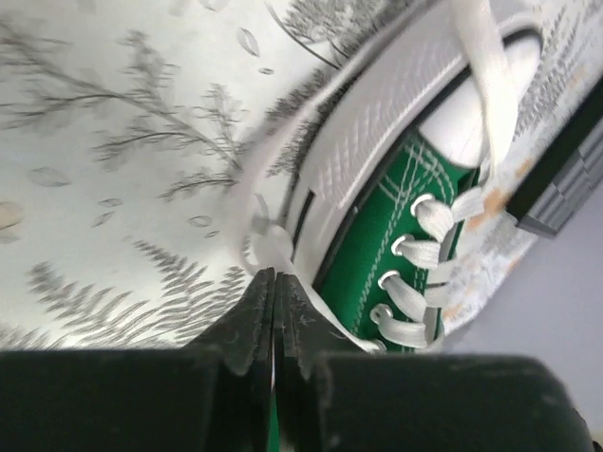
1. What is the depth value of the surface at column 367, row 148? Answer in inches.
5.3 in
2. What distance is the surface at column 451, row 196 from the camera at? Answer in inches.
5.7 in
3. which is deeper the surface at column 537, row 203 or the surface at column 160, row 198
The surface at column 537, row 203
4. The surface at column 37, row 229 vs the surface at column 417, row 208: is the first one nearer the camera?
Yes
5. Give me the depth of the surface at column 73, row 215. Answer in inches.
4.2 in
